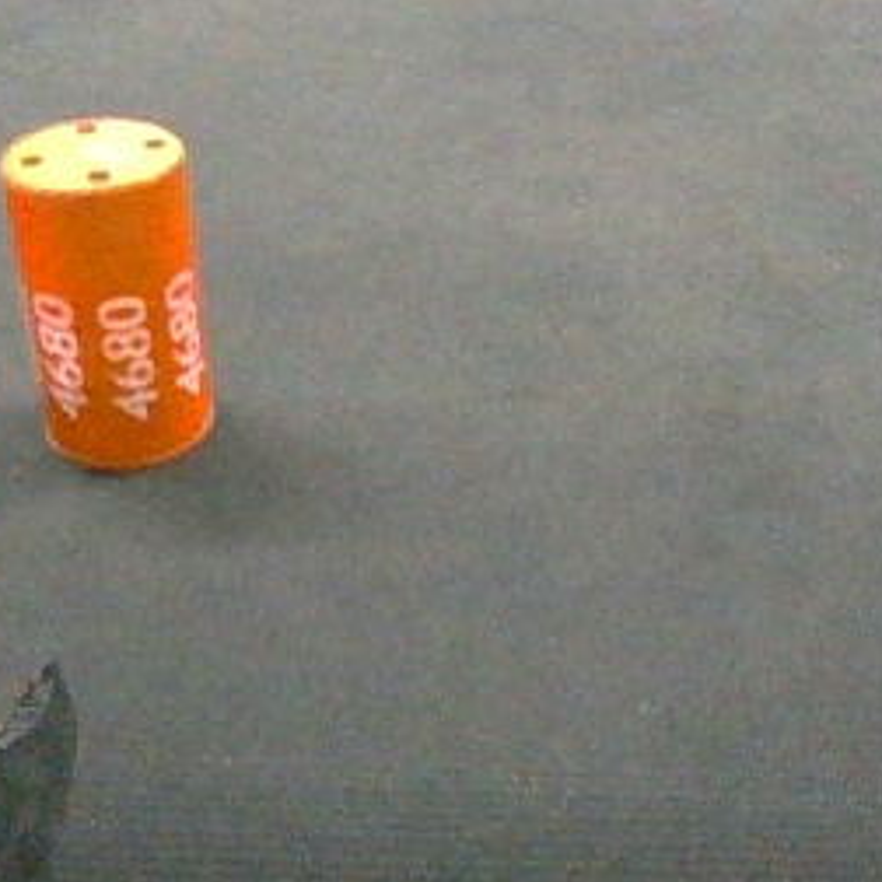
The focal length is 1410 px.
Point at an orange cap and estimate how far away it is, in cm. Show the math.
Pixel: (113, 295)
Endpoints: (86, 121), (136, 471)
Apparent size = √((136 − 86)² + (471 − 121)²) = 354 px
True size ≈ 9.0 cm
Distance from the camera = focal length × true size ÷ apparent size = 1410 × 9.0 ÷ 354 = 35.8 cm
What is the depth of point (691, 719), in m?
0.298
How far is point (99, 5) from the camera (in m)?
0.776
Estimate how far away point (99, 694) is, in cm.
30.1
